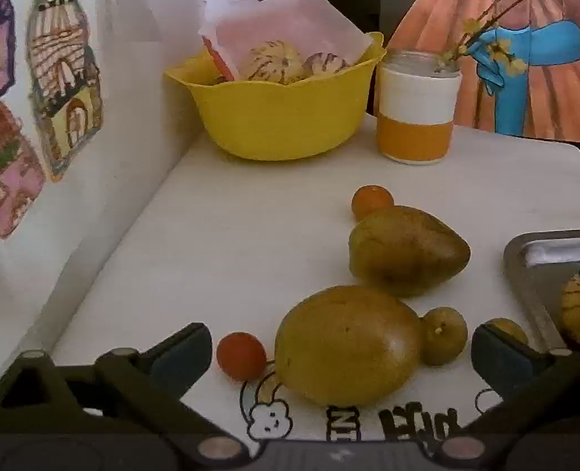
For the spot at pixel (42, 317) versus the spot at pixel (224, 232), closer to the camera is the spot at pixel (42, 317).
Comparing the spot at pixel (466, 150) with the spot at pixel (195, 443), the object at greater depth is the spot at pixel (466, 150).
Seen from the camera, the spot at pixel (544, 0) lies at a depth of 22.1 inches.
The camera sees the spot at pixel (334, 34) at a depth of 15.4 inches.
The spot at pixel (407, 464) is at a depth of 2.1 inches.
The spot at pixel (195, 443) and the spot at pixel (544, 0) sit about 32.7 inches from each other.
